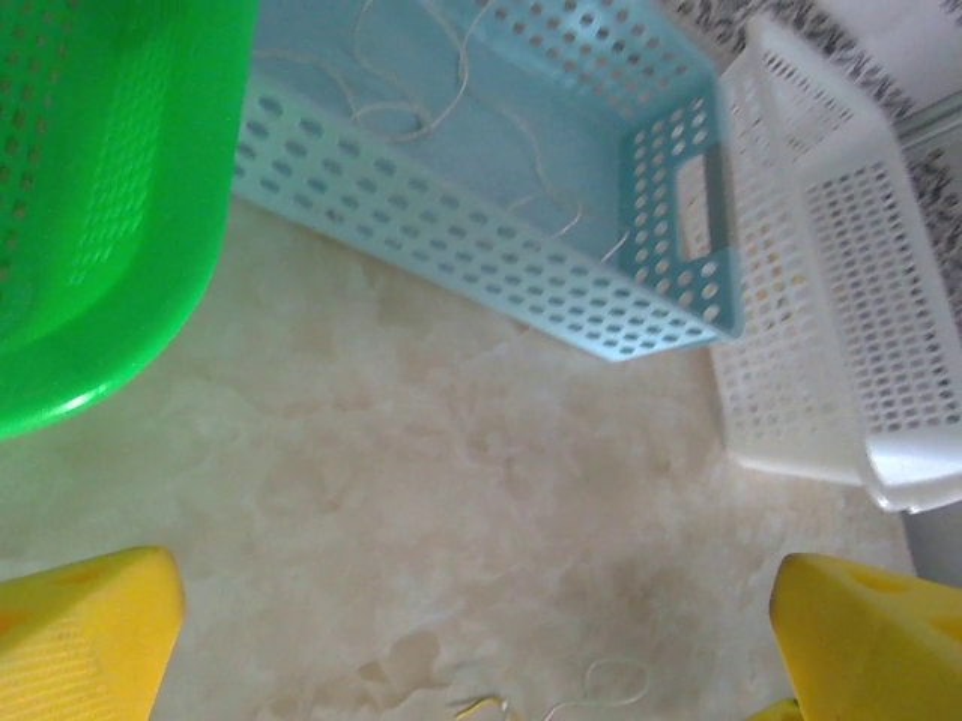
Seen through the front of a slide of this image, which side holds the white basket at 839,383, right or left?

right

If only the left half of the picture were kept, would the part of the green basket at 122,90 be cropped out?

no

